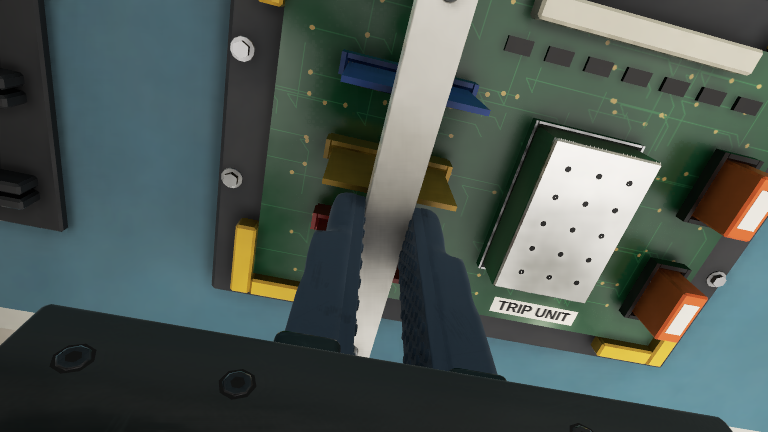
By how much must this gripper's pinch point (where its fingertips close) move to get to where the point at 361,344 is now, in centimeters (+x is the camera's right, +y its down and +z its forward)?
(-0.8, 4.8, 1.5)

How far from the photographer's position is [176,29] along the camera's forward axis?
0.185 meters

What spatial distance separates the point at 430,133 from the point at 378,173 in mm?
21

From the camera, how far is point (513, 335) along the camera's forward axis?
0.250m

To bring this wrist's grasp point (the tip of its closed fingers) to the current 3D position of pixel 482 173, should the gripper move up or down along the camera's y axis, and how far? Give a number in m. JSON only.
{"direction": "up", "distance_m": 0.023}

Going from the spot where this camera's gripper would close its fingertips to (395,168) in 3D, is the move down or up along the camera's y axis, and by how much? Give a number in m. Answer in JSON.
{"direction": "up", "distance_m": 0.018}

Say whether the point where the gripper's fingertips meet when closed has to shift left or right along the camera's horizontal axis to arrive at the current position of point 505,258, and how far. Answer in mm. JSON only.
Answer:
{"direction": "right", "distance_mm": 57}

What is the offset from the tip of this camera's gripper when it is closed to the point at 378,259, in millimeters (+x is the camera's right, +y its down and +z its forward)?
(-1, 12, -4)

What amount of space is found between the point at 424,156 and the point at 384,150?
0.013m

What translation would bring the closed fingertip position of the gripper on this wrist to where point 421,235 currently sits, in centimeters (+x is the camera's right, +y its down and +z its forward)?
(1.2, 0.3, -2.1)

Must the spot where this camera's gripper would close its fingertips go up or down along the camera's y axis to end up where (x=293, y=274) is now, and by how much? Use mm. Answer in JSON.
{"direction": "down", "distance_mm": 28}

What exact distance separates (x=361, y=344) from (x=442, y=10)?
0.403ft

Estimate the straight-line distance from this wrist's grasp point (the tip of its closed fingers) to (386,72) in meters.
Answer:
0.060

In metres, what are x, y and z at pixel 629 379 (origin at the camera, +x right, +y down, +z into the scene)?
(0.167, 0.111, 0.284)

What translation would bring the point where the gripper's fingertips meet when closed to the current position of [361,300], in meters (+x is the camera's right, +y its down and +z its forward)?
(-0.008, 0.029, 0.005)

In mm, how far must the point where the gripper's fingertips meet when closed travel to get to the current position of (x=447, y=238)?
71

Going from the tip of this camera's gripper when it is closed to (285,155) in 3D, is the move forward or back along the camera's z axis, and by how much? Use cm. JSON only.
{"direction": "forward", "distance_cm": 4.2}

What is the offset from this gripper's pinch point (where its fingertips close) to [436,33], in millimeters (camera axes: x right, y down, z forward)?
(15, -53, -38)

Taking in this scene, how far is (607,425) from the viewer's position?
65mm

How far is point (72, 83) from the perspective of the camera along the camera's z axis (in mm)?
195
